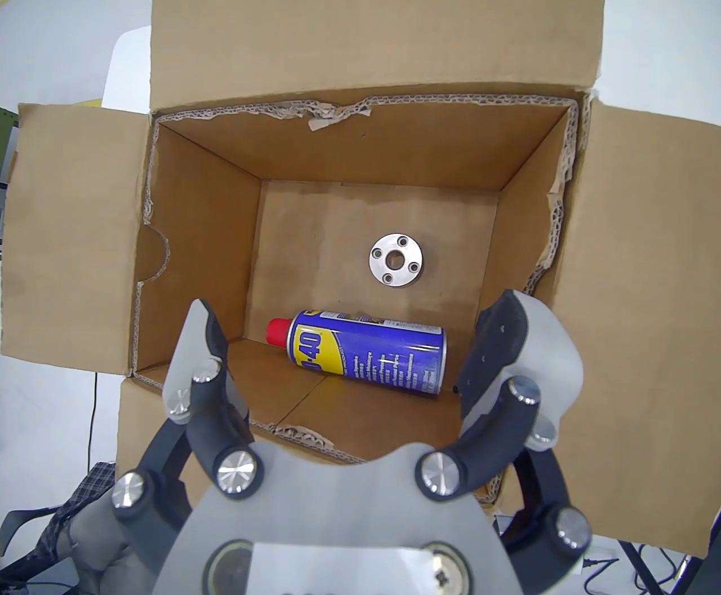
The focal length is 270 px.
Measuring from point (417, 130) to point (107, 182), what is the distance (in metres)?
0.249

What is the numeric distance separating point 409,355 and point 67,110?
358 millimetres

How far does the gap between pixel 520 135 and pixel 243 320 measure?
352 mm

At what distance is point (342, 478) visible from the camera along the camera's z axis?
57 millimetres

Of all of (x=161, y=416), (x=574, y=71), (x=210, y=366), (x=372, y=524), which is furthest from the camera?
(x=161, y=416)

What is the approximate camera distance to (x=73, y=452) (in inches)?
57.06

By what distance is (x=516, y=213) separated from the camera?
0.666 feet

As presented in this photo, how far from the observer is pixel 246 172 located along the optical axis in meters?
0.322

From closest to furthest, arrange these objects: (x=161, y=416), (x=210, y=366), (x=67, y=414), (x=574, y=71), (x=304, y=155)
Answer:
(x=210, y=366)
(x=574, y=71)
(x=161, y=416)
(x=304, y=155)
(x=67, y=414)

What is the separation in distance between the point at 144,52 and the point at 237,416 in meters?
0.625

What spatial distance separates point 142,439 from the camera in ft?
0.709

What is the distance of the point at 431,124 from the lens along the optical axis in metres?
0.171

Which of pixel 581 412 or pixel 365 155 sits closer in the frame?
pixel 581 412

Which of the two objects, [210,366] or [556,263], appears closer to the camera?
[210,366]

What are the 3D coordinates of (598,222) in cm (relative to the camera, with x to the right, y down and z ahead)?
(12.5, -3.3, 12.8)

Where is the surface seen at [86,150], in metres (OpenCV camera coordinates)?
(-0.220, -0.114, 0.206)

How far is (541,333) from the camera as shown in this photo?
7.4 centimetres

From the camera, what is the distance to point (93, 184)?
8.26 inches

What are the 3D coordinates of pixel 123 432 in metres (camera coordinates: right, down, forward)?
(-0.200, 0.127, 0.222)

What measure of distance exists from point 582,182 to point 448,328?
191 mm

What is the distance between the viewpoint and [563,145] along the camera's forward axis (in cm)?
13.4

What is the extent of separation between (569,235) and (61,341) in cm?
38.3
